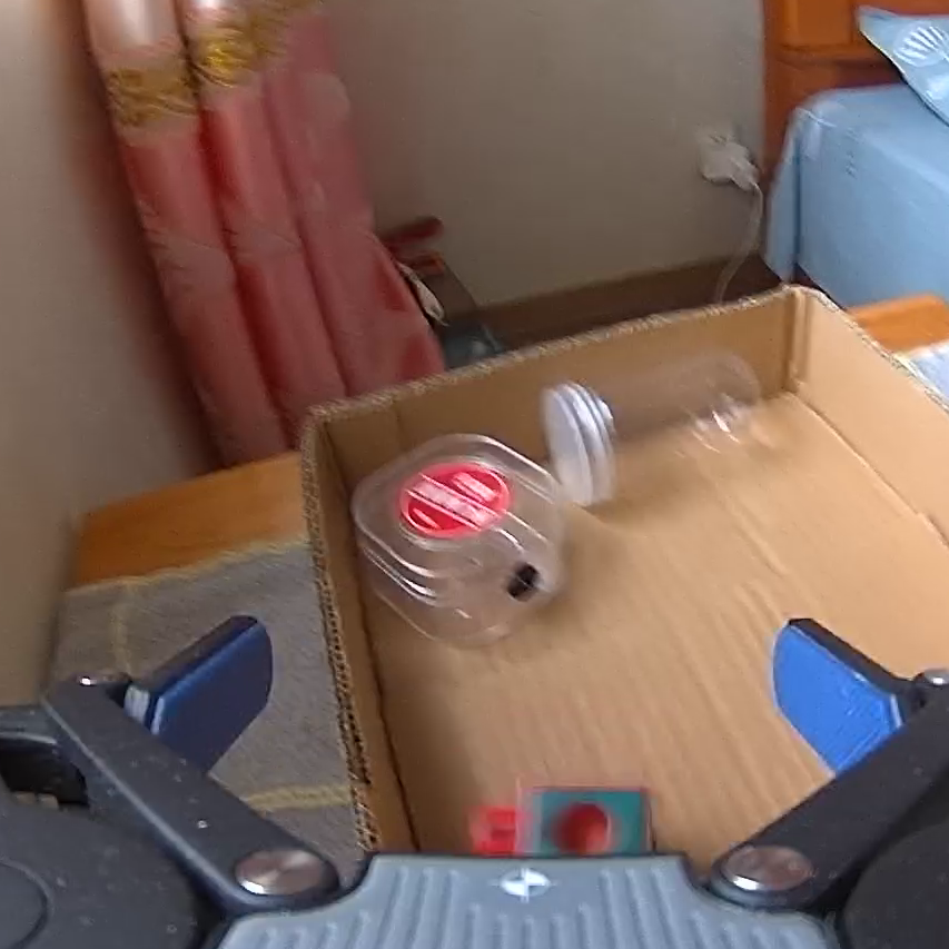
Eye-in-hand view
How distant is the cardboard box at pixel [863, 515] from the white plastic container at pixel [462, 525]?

Around 18.1 centimetres.

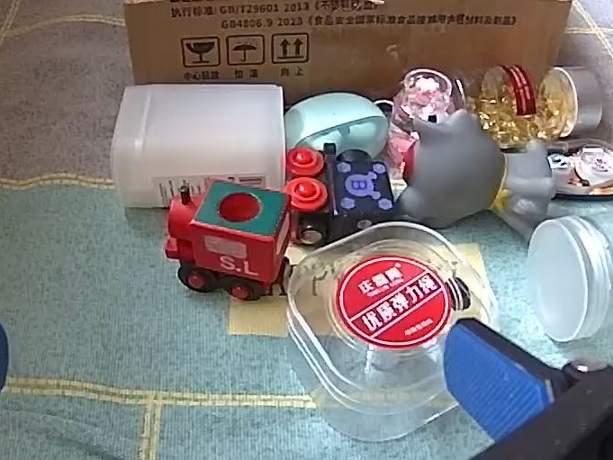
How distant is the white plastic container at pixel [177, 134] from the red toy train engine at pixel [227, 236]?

Around 7.1 centimetres.

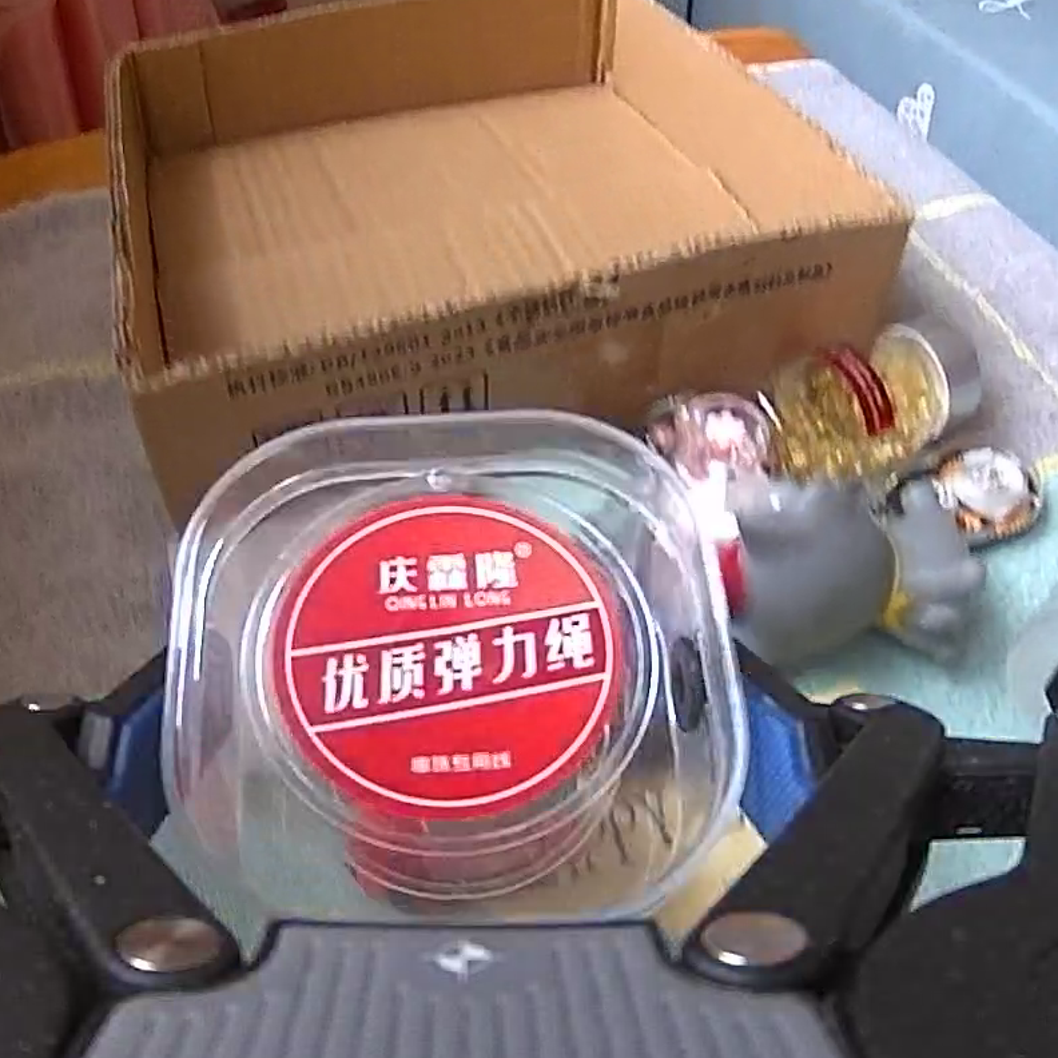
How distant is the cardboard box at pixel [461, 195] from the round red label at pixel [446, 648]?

Around 33.1 centimetres.

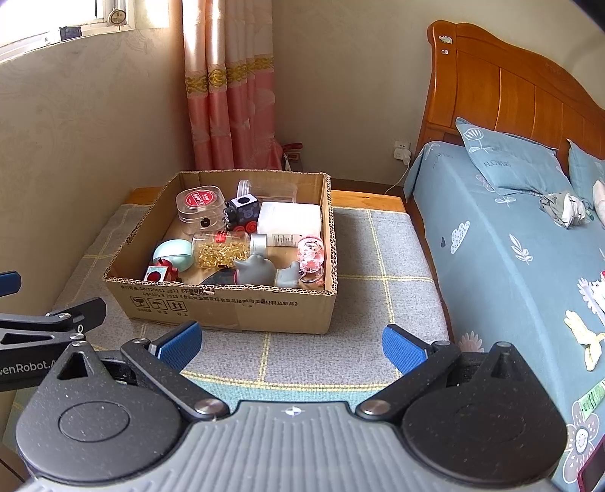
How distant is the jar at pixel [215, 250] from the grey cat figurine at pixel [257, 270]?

Around 7.6 centimetres.

